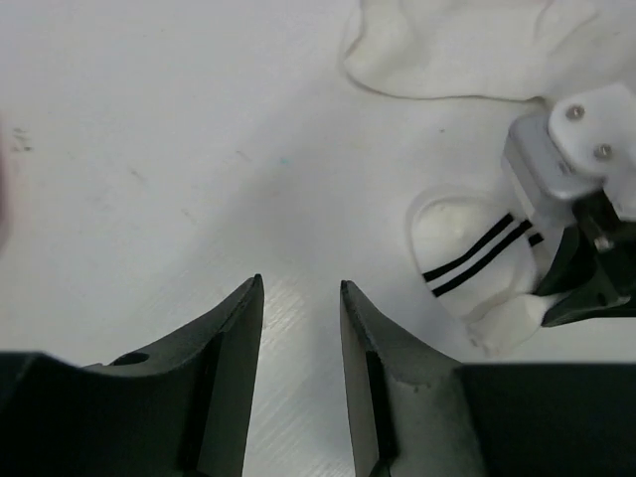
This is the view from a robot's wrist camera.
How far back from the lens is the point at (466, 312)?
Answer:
About 28.3 cm
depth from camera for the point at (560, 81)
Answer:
About 31.4 cm
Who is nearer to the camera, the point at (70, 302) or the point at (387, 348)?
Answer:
The point at (387, 348)
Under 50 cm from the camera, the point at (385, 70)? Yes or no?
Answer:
Yes
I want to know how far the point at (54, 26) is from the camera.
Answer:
About 34.3 cm
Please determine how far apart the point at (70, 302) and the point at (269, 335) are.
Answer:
About 15.5 cm
